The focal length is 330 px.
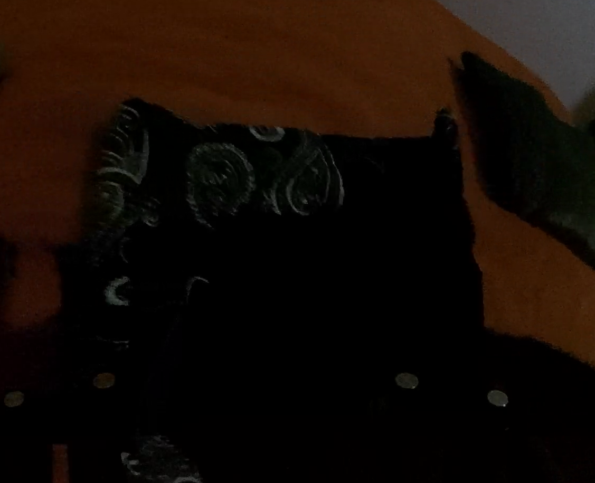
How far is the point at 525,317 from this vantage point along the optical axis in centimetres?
28.6

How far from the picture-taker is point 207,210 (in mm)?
148

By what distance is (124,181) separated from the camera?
0.14m

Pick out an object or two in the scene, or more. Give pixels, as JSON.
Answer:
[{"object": "orange table", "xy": [205, 49]}, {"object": "dark paisley cloth", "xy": [269, 180]}]

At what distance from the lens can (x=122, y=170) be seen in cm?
14.2

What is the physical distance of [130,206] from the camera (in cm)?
13.9

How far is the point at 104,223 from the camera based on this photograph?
0.443 ft

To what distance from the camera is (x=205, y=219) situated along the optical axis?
0.484 feet
